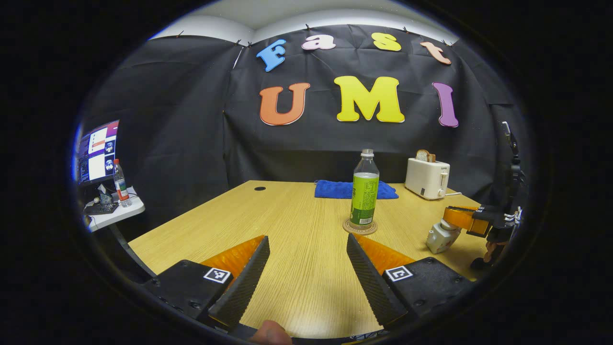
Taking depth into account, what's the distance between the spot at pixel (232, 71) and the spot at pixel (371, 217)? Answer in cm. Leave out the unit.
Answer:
114.8
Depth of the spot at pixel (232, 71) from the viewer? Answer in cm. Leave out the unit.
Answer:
67.8
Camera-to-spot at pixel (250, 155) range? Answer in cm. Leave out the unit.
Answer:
78.1
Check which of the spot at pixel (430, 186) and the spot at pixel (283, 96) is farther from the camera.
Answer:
spot at pixel (283, 96)
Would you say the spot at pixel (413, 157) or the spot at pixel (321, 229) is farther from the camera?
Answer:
spot at pixel (413, 157)
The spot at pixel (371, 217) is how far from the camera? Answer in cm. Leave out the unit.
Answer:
31.6
